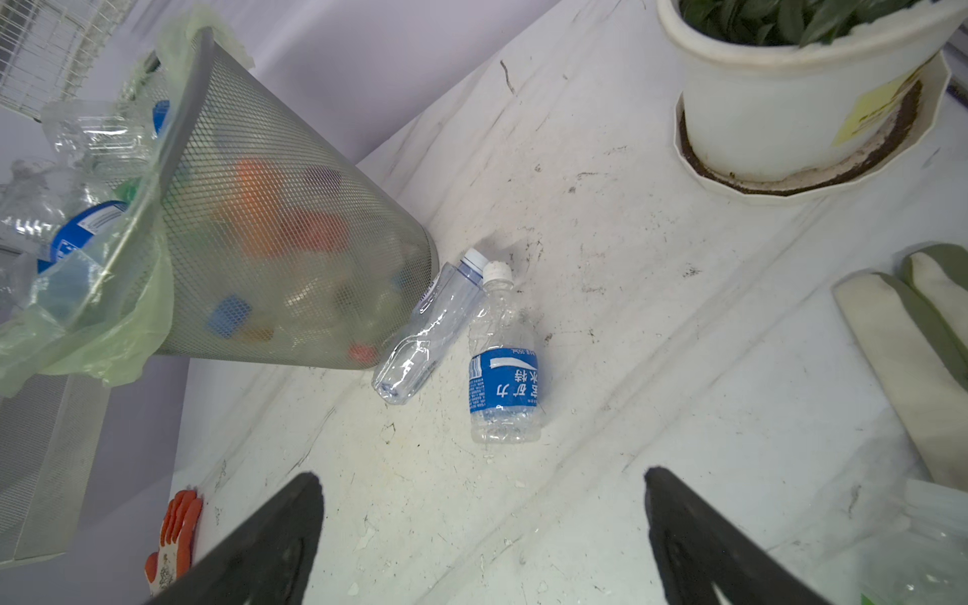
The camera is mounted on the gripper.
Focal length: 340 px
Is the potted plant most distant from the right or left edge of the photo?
left
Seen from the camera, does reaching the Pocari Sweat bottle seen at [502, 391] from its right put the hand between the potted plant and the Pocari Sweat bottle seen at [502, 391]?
yes
